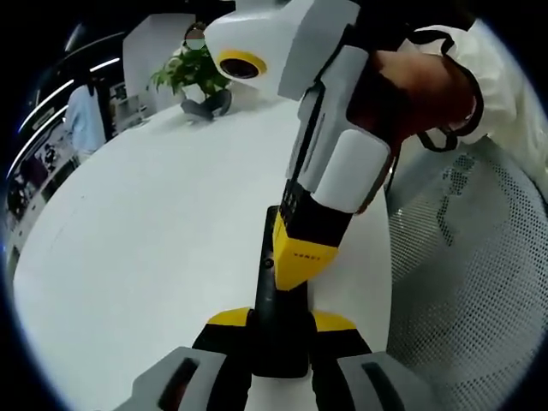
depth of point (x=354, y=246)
6.5 inches
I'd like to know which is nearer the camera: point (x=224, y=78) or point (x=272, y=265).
Point (x=272, y=265)
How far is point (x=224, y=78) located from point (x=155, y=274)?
23.0 inches
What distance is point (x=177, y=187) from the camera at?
8.9 inches
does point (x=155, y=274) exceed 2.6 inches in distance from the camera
Yes
